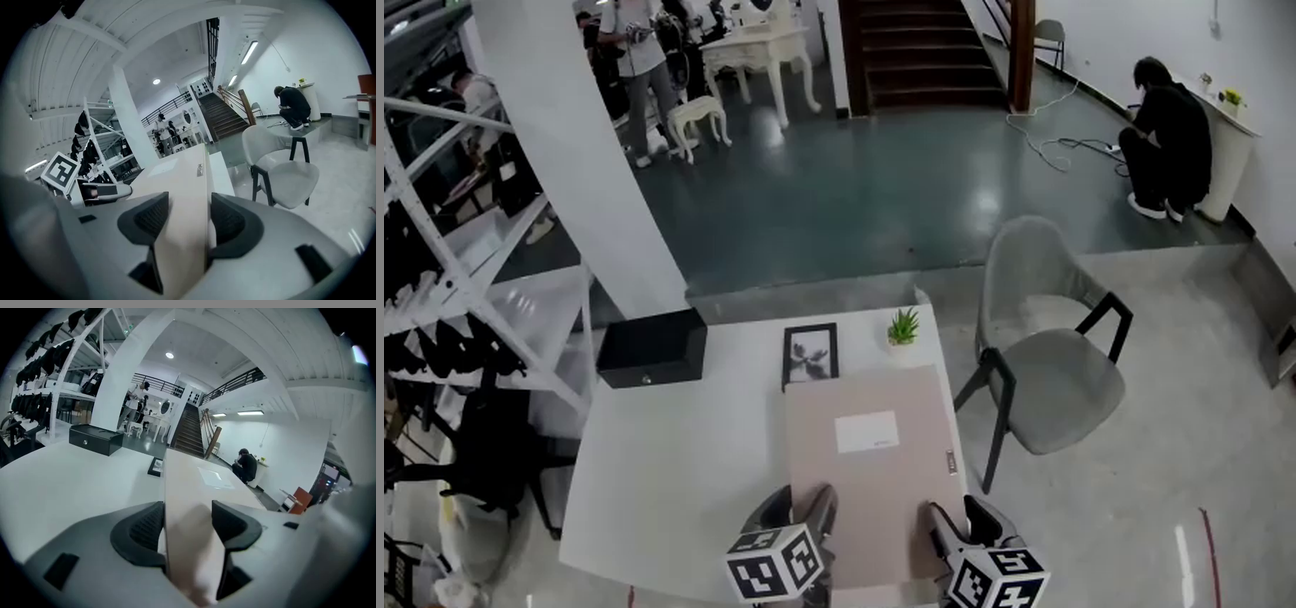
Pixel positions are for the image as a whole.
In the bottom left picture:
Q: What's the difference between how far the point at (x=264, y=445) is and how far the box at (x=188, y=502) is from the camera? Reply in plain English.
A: Depth-wise, the point at (x=264, y=445) exceeds the box at (x=188, y=502) by 7.6 ft.
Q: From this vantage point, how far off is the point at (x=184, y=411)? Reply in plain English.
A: The z-distance from the camera to the point at (x=184, y=411) is 8.8 ft.
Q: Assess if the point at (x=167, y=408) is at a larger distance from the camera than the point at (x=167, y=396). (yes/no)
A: no
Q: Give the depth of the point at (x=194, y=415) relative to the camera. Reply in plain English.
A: The distance between the lens and the point at (x=194, y=415) is 17.3 ft.
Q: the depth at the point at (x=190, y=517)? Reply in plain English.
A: The camera is separated from the point at (x=190, y=517) by 0.3 ft.
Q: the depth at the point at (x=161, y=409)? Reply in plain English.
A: The distance from the camera to the point at (x=161, y=409) comes out to 10.2 ft.
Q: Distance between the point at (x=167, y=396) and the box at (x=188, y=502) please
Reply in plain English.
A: The direct distance between the point at (x=167, y=396) and the box at (x=188, y=502) works out to 23.0 ft.
